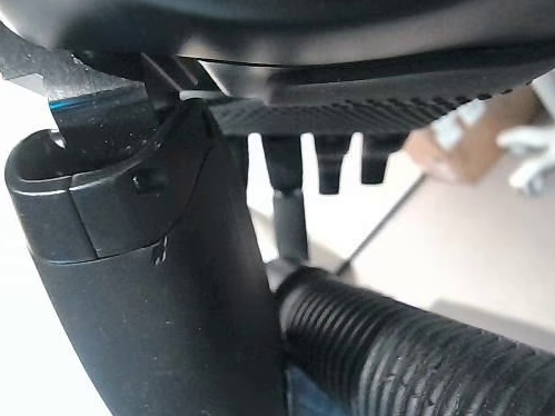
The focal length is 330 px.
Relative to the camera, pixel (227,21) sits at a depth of 4.7 centimetres.
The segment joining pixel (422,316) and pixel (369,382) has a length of 1.7 centimetres.
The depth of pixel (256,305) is 7.4 centimetres.
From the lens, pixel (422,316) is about 6.8 centimetres away.
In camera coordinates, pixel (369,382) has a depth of 6.5 centimetres.
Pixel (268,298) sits 8.0 centimetres from the camera.
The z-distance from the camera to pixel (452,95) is 7.0 centimetres.
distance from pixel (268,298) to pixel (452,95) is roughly 6.0 centimetres
